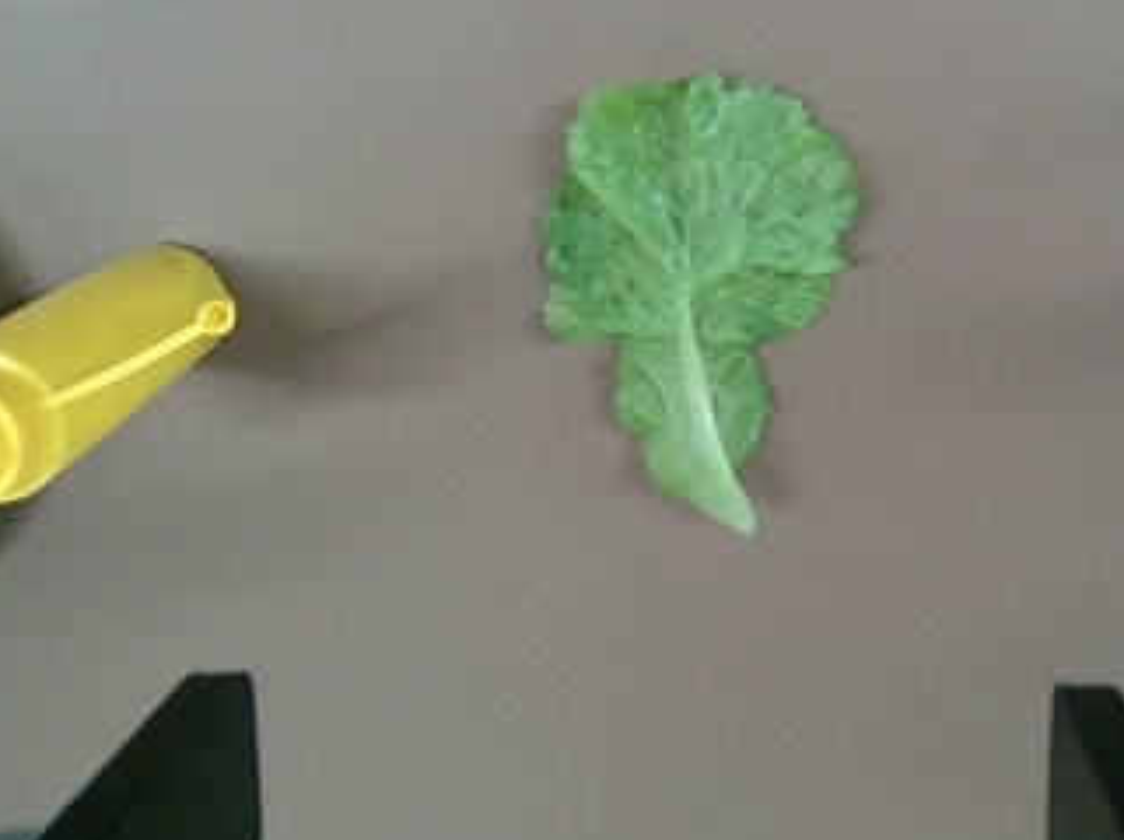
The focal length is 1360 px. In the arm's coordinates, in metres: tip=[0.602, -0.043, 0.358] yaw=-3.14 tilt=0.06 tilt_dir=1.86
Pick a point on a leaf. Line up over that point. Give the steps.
Leaf: at (702, 208)
Spot straight below the gripper: (698, 221)
Error right in the image: about 0.002 m
Error up in the image: about 0.005 m
Image right, in the arm's axes = (cos(yaw), sin(yaw)) = (cos(-3.14), sin(-3.14)) = (-1.000, -0.002)
Image up, in the arm's axes = (-sin(yaw), cos(yaw)) = (0.002, -1.000)
Move = error right * image right + error up * image up = 0.002 * (-1.000, -0.002) + 0.005 * (0.002, -1.000) = (-0.002, -0.005) m
New position = tip + move = (0.602, -0.043) + (-0.002, -0.005) = (0.600, -0.048) m
Distance to move = sqrt((-0.002)^2 + (-0.005)^2) = 0.005 m
Lined up already (within 0.02 m)? 0.005 < 0.02, so yes
